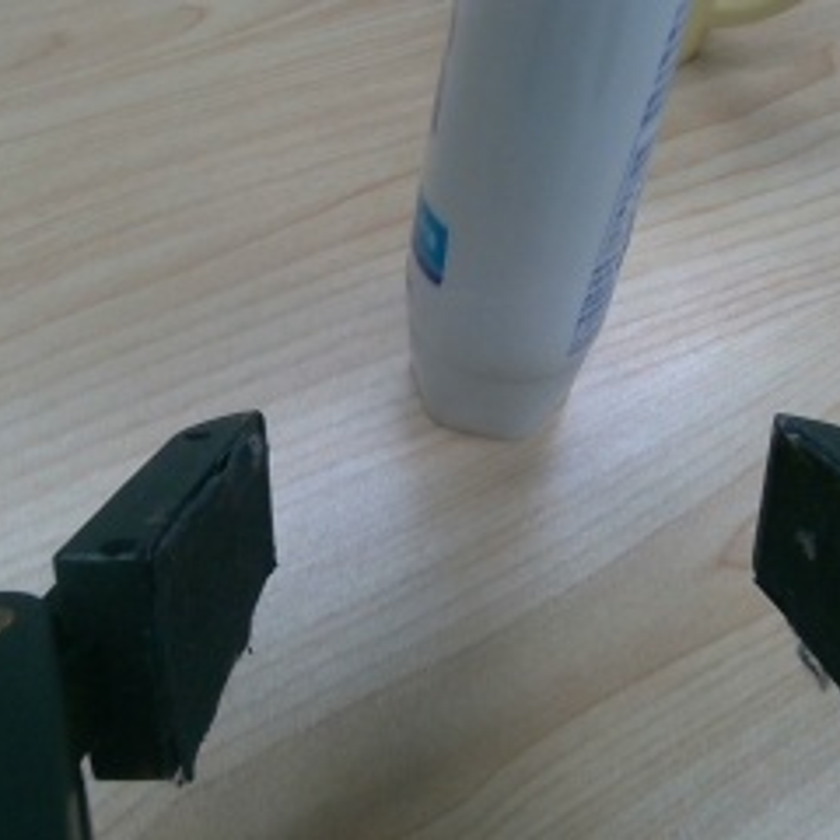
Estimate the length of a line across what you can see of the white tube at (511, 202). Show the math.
Real size ≈ 3.2 cm
Edge pixels: (422, 184), (628, 227)
Size in the image = √((628 − 422)² + (227 − 184)²) = 210 px
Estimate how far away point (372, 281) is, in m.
0.185
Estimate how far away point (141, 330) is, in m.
0.171
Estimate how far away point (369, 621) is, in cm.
14.1
